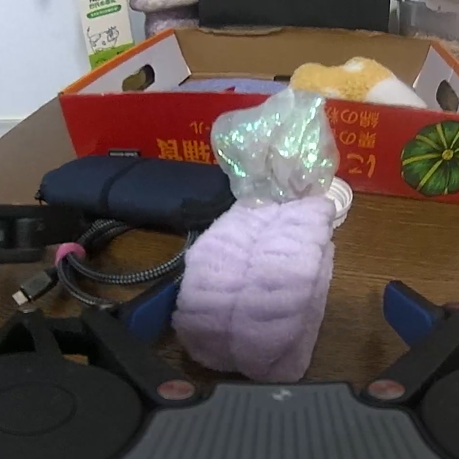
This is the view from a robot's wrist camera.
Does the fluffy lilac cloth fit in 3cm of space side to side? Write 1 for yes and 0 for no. 0
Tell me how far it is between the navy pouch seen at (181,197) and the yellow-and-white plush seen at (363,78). 19.4cm
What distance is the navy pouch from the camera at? 18.6cm
